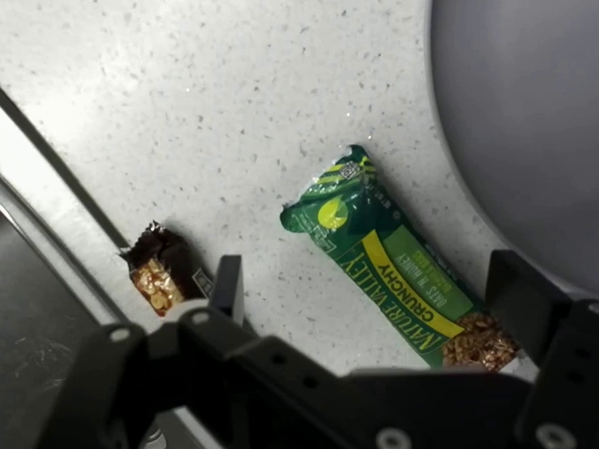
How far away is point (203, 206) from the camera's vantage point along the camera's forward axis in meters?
0.23

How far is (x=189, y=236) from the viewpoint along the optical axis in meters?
0.24

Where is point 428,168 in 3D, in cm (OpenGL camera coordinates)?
(6.2, 2.7, -22.0)

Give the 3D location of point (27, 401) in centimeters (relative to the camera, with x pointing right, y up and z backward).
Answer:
(-27.4, -17.9, -45.0)

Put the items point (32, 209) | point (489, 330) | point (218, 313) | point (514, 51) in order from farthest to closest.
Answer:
point (32, 209)
point (489, 330)
point (514, 51)
point (218, 313)

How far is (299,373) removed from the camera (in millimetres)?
86

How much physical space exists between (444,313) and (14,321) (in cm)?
39.6

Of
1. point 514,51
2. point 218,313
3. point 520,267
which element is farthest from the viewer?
point 514,51

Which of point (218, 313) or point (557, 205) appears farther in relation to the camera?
point (557, 205)

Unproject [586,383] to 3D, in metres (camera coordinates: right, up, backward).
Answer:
(0.051, -0.028, -0.084)

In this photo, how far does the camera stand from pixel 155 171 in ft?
0.76

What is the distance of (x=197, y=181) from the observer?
0.755 ft

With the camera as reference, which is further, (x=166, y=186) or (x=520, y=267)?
(x=166, y=186)

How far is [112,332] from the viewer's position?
0.11 m

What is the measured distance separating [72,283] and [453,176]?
214 millimetres

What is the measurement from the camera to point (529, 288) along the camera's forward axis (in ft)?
0.44

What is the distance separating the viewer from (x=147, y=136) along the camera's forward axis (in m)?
0.23

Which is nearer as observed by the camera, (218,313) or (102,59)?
(218,313)

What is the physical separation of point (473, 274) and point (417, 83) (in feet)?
0.33

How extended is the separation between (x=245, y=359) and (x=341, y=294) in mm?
156

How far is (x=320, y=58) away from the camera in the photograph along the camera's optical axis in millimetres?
208

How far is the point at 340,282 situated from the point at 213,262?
0.225 ft

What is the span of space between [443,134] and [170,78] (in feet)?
0.42
